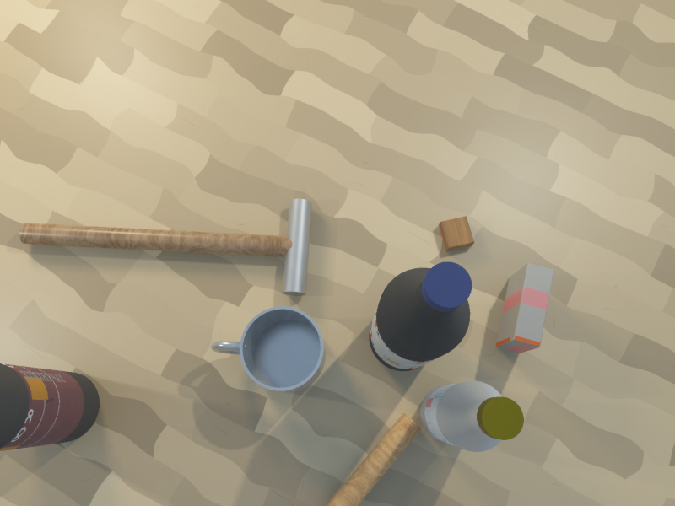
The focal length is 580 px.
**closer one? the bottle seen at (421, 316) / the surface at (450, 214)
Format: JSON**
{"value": "bottle seen at (421, 316)"}

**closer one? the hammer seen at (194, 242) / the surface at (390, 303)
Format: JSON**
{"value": "surface at (390, 303)"}

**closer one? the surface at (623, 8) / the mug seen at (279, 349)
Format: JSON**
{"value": "mug seen at (279, 349)"}

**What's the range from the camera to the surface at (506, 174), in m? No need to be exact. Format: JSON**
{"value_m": 0.71}

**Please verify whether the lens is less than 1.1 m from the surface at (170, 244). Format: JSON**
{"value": true}

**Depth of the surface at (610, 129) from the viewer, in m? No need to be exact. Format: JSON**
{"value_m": 0.72}

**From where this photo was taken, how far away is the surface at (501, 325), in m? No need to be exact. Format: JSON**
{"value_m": 0.66}

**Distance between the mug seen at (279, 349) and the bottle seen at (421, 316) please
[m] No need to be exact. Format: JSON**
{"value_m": 0.27}

